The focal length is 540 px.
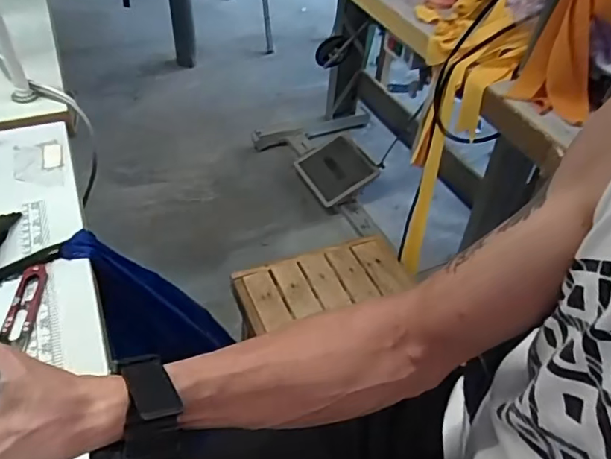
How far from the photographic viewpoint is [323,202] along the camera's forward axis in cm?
168.6

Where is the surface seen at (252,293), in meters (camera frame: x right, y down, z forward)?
(-0.088, 0.107, 0.903)

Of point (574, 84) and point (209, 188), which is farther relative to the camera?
point (209, 188)

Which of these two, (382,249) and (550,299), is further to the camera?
(382,249)

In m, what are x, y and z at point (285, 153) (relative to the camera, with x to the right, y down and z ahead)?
(-0.074, -0.275, 1.959)

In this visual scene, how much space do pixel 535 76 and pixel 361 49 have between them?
128.4 cm

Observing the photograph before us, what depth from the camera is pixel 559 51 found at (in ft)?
2.302

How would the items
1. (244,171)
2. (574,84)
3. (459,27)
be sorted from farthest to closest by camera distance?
(244,171) > (459,27) > (574,84)

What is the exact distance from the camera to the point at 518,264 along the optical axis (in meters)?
0.321

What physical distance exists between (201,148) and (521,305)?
1664mm

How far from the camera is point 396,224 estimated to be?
1.743m

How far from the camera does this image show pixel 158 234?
5.196 feet

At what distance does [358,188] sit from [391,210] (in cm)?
13.9

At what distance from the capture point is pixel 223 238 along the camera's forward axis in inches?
61.61

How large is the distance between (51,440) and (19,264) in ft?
0.876

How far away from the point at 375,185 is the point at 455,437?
1235 millimetres

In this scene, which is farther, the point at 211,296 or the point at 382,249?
the point at 211,296

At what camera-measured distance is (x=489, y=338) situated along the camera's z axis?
1.235ft

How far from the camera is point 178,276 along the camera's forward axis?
56.51 inches

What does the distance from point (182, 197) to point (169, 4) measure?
1.382 metres

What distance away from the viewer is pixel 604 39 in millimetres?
683

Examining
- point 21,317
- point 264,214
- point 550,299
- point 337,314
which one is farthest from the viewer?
point 264,214

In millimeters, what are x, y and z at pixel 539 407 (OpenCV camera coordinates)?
(139, 105, 319)
